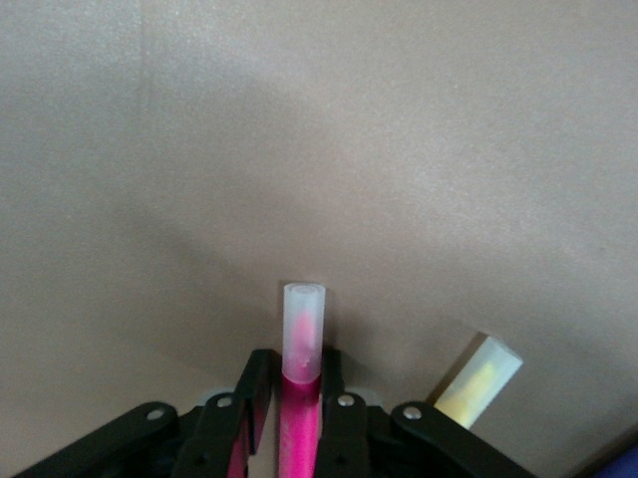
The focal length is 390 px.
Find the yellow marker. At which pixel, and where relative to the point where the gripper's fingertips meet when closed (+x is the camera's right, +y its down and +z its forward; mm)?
(478, 384), offset (72, -7, -14)

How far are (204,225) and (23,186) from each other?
0.222ft

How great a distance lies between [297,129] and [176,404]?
12.1 centimetres

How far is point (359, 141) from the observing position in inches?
5.39

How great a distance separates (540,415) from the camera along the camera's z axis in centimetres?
16.0

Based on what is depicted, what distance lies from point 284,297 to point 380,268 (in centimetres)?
3.7

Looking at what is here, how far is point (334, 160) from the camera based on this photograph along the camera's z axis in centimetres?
13.8

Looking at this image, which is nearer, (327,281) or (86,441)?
(86,441)

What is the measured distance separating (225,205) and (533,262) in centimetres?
11.8

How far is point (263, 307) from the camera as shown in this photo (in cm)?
15.0

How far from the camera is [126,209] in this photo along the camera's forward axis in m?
0.142

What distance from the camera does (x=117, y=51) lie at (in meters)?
0.131

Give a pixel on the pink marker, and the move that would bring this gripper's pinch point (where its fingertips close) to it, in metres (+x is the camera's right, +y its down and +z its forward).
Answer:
[301,384], offset (0.003, -0.010, -0.022)

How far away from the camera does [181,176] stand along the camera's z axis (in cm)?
14.0

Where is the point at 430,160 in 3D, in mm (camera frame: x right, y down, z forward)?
(39, -30, 138)

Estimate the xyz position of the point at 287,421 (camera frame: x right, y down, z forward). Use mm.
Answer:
(-13, 68, 146)

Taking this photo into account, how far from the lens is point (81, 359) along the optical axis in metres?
0.155

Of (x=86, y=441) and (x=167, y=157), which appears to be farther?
(x=167, y=157)
